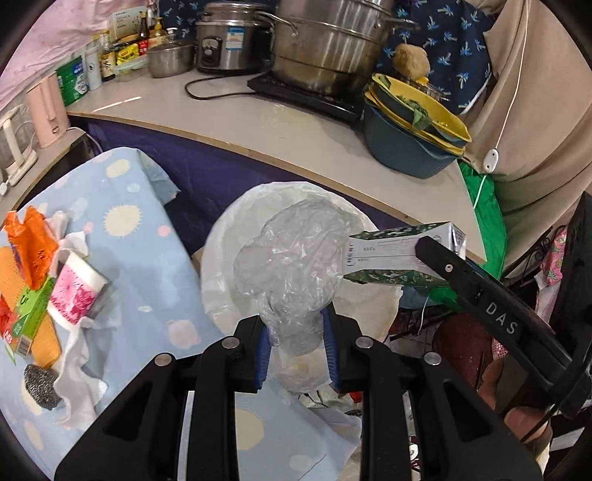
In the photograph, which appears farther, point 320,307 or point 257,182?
point 257,182

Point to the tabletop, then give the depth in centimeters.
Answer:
(148, 266), 24.4 centimeters

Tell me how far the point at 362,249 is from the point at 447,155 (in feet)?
1.021

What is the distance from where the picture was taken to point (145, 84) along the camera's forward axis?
47.4 centimetres

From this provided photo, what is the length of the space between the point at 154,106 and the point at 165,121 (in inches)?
4.36

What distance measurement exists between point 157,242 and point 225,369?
0.264 metres

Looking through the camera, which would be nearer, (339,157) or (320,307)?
(320,307)

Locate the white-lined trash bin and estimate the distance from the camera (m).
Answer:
(222, 266), 0.217 m

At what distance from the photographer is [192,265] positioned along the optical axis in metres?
0.266

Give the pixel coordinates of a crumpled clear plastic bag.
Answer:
(292,259)

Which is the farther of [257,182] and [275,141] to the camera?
[257,182]

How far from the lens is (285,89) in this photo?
435mm

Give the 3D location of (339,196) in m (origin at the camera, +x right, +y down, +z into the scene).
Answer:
(0.064, -0.066, 0.336)

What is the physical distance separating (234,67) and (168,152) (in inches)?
12.88

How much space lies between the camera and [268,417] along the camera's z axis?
18.7 centimetres

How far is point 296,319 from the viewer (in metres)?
0.104

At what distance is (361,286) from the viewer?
0.336m

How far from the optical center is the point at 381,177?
0.381m

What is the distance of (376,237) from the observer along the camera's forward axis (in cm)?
18.2

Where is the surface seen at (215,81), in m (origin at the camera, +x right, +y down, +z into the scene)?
(-0.236, -0.457, 0.510)

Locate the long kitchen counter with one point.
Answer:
[296, 130]
